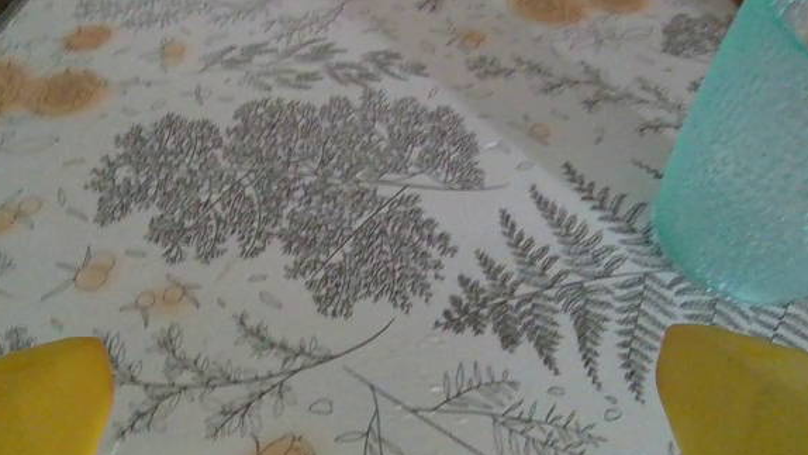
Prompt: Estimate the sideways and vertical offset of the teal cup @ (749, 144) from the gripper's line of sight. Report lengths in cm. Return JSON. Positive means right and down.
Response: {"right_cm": 9.8, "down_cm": -1.2}

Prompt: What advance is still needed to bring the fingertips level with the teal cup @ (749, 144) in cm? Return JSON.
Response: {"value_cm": 6.1}

